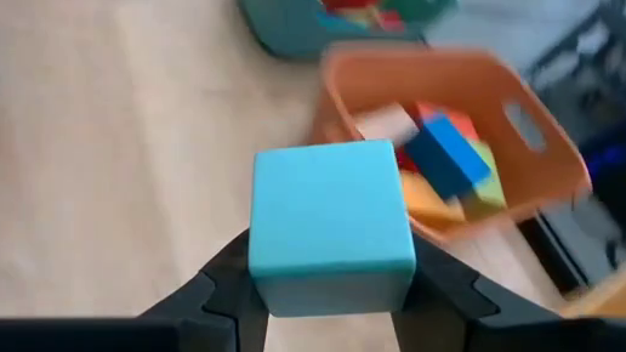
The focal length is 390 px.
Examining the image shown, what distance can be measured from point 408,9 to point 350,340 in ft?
1.14

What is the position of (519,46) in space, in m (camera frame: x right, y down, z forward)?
(1.390, -0.873, 2.709)

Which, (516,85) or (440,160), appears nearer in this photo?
(440,160)

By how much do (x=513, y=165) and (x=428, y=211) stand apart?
0.12 m

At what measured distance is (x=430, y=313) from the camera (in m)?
0.07

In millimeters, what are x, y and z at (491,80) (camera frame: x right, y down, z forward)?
(159, -85, 359)

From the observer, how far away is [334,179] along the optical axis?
0.282ft

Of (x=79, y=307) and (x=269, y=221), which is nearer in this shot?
(x=269, y=221)

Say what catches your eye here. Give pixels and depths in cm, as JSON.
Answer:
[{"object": "light blue cube block", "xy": [326, 222], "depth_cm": 8.0}]

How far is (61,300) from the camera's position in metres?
0.19

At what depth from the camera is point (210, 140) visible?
0.28 meters

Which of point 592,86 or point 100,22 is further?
point 592,86

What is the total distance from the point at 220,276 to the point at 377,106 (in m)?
0.28

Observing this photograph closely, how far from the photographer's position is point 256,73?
337 mm

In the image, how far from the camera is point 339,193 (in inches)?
3.30

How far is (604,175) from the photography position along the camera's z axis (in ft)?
6.68

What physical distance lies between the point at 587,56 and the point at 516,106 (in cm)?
254.6

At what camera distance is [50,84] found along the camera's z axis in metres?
0.25
